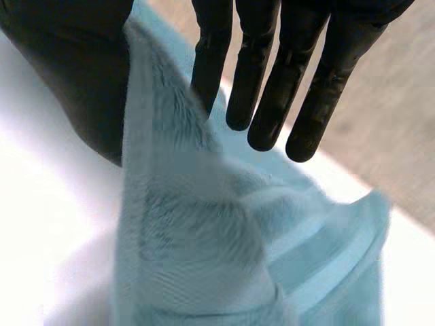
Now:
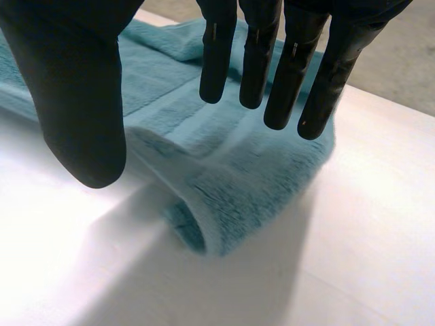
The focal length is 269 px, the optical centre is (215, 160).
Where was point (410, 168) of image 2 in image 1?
[407, 306]
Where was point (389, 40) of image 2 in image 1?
[412, 153]
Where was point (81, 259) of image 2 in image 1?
out of view
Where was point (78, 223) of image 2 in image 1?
[31, 295]
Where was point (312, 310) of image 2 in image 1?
out of view
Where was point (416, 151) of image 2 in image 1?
[417, 283]
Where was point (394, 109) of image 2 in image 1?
[403, 223]
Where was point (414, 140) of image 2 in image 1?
[417, 269]
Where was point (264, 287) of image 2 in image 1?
out of view
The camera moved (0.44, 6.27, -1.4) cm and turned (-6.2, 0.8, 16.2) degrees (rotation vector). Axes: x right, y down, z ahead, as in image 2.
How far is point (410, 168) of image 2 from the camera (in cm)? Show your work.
In image 1: (407, 306)
Lens distortion: small
Without the rotation = (407, 306) rotated by (6.2, -0.8, -16.2) degrees = (421, 215)
Parallax in y = 215 - 168 = 47 px
Pixels from centre = 215 - 160 = 55 px
Depth = (focal length · move down - pixels from centre · move ahead) / parallax = (269 · 6.27 - 55 · (-1.4)) / 47 = (1686.63 - (-77)) / 47 = 1763.63 / 47 = 37.5 cm
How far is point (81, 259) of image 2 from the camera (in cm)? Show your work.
In image 1: out of view, so can't triangulate
Depth by eye ≈ 20.8 cm
